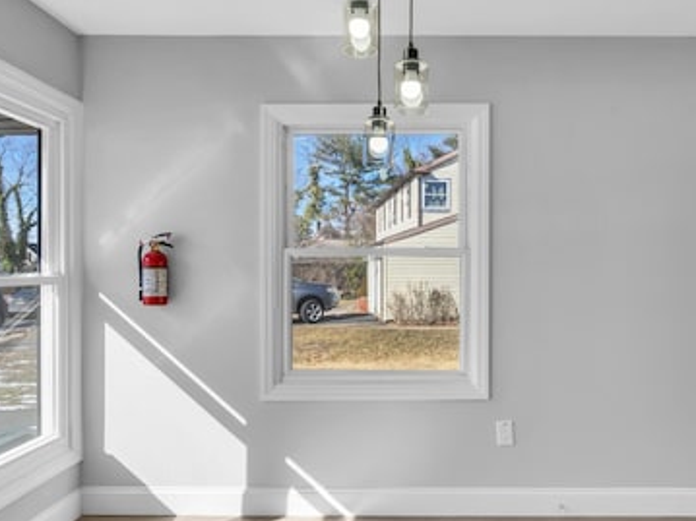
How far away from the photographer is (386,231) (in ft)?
11.4

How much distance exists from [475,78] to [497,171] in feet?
1.61

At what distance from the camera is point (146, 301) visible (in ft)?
11.1

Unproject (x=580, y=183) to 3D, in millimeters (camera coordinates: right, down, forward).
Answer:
(1198, -398, 3298)

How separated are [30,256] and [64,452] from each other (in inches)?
38.5

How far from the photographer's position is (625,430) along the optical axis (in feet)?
10.7

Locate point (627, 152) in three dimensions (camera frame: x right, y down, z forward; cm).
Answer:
(143, -56, 328)

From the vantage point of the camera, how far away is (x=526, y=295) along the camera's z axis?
3319 millimetres

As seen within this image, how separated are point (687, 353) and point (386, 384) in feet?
5.06

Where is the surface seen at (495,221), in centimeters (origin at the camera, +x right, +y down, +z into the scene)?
(76, -20, 333)

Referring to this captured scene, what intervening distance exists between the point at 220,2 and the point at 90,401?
82.4 inches

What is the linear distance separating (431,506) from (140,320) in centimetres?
177

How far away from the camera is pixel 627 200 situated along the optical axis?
3.28 meters

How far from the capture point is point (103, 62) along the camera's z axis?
347cm

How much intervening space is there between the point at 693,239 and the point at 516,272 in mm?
914

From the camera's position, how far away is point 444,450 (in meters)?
3.35

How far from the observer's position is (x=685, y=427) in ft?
10.6

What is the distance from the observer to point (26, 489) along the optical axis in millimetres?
2992
